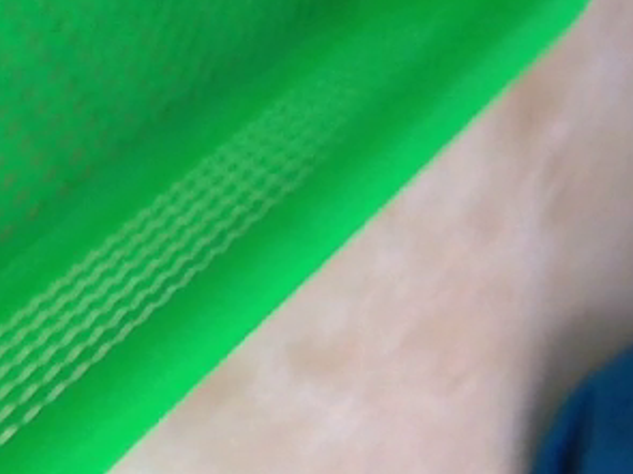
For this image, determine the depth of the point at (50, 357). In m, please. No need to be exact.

0.21

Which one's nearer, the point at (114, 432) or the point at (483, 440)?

point at (114, 432)

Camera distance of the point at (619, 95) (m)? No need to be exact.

0.43

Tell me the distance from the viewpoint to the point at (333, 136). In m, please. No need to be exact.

0.26

